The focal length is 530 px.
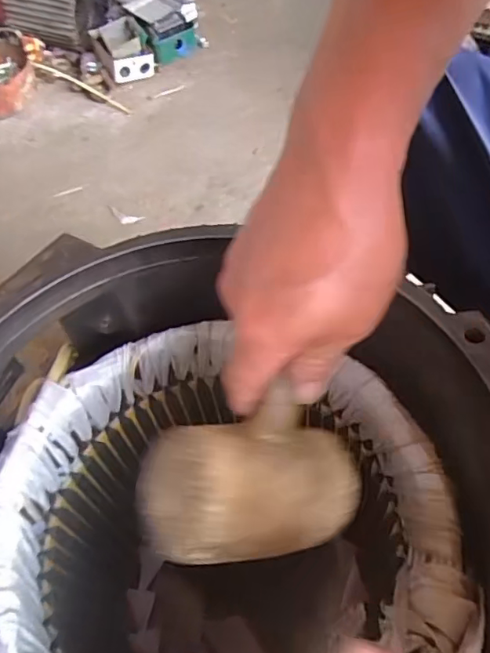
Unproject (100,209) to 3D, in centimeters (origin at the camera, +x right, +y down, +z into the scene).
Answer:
(-28.6, -23.1, 103.9)

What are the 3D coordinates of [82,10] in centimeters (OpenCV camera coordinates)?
(-42.4, -82.6, 134.7)

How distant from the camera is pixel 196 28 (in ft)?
4.473

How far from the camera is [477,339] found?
307mm

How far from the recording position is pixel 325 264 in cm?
21.8

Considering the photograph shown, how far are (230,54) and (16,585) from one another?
1338mm

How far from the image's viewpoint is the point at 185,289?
422 millimetres

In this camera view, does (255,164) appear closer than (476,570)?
No

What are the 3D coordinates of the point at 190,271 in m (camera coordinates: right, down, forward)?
(-0.041, -0.042, 0.403)

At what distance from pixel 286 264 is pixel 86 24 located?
4.769 ft

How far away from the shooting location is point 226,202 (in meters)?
1.043

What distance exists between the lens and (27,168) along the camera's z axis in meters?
1.125

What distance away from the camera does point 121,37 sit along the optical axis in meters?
1.222

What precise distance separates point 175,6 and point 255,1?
0.242 meters

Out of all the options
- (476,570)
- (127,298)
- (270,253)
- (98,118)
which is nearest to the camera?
(270,253)

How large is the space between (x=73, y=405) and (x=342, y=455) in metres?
0.205

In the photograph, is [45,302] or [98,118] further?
[98,118]

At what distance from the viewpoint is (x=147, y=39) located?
1237 mm

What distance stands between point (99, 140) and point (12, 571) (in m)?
1.011

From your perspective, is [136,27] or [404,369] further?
[136,27]

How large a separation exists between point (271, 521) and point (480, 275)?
0.269 meters

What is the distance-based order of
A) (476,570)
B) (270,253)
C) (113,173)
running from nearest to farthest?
(270,253), (476,570), (113,173)

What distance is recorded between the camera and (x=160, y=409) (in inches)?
18.49
